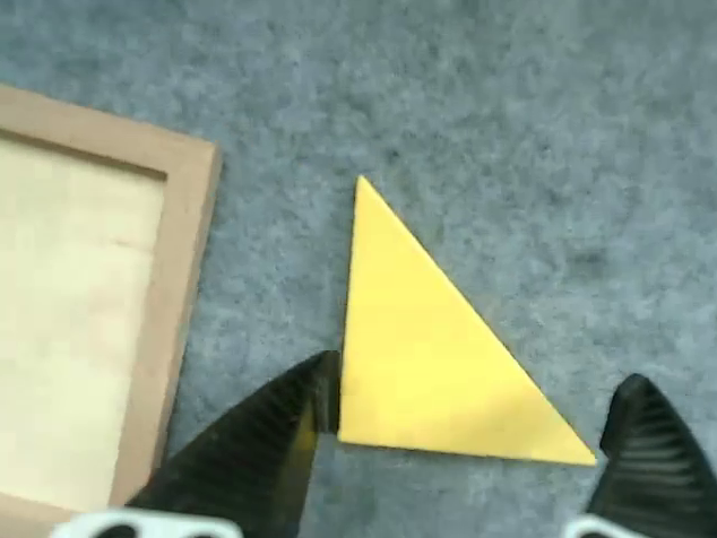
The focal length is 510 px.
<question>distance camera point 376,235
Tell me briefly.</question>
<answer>Point 376,235 has a depth from the camera of 0.127 m.</answer>
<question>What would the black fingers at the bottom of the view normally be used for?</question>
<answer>gripping and picking up objects</answer>
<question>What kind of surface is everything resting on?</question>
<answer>a mottled grey surface</answer>
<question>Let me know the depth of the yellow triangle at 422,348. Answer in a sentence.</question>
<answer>The picture puts the yellow triangle at 422,348 at a depth of 0.125 m.</answer>
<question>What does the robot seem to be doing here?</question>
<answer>It seems to be picking up or placing a yellow triangle beside a wooden tray.</answer>
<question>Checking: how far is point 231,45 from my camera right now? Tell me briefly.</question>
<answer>Point 231,45 is at a depth of 0.125 m.</answer>
